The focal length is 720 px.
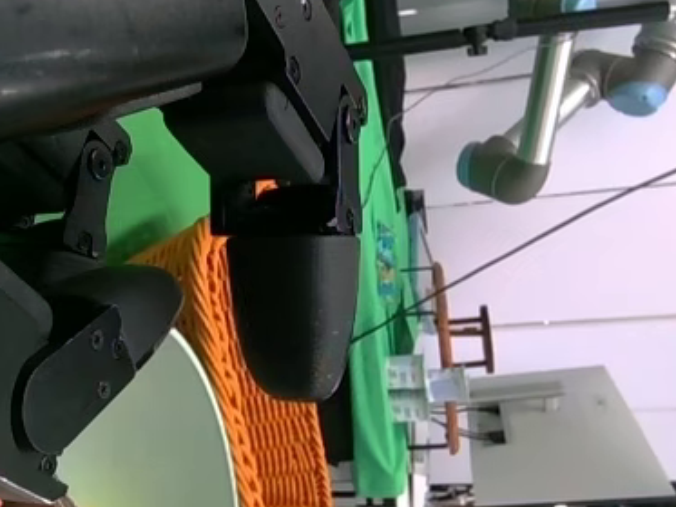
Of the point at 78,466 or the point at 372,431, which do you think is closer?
the point at 78,466

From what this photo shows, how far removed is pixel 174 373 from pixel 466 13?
5.215ft

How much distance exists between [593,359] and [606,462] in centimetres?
83.0

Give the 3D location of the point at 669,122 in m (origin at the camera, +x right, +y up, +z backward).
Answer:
(0.895, 0.357, -2.018)

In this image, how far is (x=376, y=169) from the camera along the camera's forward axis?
1121 mm

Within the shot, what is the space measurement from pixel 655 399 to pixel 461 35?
1.769 meters

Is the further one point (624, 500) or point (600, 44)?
point (600, 44)

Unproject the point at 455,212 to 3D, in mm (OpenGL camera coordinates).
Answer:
(351, 124, -2204)

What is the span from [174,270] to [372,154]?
77.2cm

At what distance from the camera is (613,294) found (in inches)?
84.72

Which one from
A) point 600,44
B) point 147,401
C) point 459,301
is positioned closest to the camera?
point 147,401

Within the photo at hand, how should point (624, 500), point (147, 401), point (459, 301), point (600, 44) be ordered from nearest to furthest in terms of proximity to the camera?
point (147, 401) → point (624, 500) → point (600, 44) → point (459, 301)

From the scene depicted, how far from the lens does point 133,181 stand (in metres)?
0.446

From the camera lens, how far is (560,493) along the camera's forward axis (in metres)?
1.391

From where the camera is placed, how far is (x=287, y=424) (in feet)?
1.799

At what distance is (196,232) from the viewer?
0.358m

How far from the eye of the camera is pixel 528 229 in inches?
86.58

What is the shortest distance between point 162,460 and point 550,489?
1.251 m

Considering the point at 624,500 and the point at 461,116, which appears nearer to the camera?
the point at 624,500

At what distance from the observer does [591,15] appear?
2.997ft

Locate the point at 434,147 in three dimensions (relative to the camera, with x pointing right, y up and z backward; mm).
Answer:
(275, 310, -2118)

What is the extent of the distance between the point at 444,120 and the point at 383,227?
1.018 m

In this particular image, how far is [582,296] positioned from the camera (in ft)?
7.102
